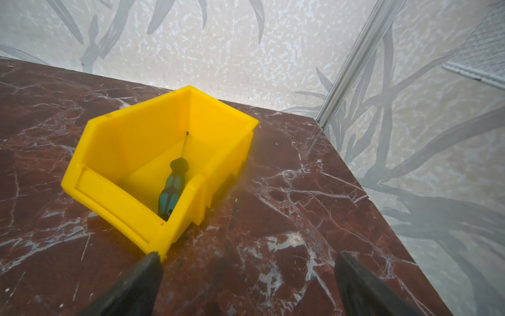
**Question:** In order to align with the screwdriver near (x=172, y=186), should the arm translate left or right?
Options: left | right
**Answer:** left

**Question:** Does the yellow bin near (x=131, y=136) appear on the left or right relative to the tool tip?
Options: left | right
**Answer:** left

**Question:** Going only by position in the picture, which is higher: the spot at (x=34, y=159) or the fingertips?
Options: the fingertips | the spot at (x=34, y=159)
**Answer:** the spot at (x=34, y=159)

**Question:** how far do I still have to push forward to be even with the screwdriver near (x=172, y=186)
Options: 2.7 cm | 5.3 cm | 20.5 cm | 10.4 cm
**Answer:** 10.4 cm

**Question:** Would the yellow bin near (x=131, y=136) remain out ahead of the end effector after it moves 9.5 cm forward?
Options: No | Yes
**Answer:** Yes

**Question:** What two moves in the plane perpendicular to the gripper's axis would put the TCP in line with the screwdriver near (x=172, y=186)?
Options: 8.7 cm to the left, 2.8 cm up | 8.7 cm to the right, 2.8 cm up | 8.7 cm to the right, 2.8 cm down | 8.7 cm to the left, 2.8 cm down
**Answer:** 8.7 cm to the left, 2.8 cm down

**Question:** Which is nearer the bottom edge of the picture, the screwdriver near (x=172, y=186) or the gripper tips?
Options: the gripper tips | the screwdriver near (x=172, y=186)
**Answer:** the gripper tips

